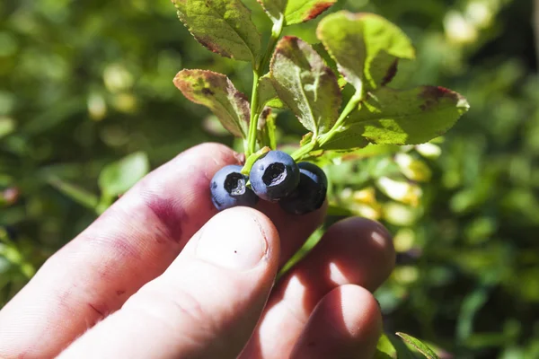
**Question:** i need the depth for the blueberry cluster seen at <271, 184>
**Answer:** Depth: 14.4 centimetres.

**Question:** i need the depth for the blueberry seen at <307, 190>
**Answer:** Depth: 15.3 centimetres.

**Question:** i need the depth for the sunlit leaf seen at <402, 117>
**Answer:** Depth: 13.8 centimetres.

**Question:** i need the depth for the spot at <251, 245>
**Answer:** Depth: 14.7 centimetres.

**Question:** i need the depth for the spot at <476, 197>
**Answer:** Depth: 22.5 centimetres.

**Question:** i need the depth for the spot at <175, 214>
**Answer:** Depth: 18.1 centimetres.

